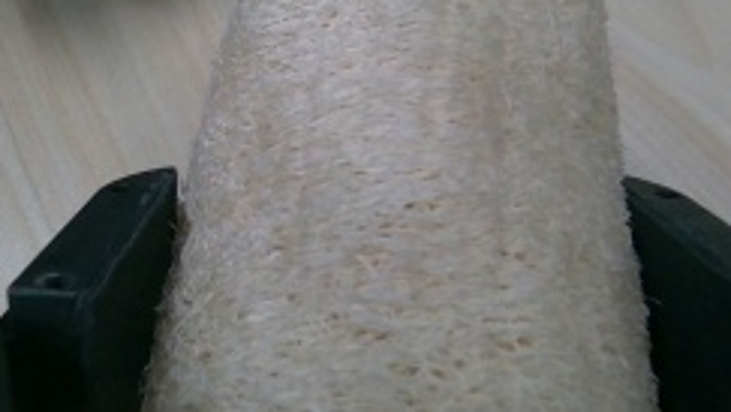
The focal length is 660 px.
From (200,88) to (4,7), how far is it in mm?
65

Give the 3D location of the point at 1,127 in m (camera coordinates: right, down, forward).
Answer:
(-0.090, -0.019, 0.154)

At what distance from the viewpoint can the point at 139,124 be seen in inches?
6.06

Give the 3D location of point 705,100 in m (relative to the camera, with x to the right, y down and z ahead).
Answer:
(0.077, -0.024, 0.153)

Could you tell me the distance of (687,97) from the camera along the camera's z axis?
0.154 meters

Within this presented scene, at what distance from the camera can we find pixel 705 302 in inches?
2.87

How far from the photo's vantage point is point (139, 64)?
0.161 meters

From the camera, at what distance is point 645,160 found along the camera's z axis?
0.147m

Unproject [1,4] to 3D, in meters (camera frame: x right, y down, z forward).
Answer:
(-0.101, -0.056, 0.170)

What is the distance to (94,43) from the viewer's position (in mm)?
164

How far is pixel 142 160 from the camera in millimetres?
150

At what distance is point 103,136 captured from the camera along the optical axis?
6.00 inches

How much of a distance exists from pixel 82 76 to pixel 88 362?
0.384 feet

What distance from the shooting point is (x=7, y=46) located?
0.164 meters
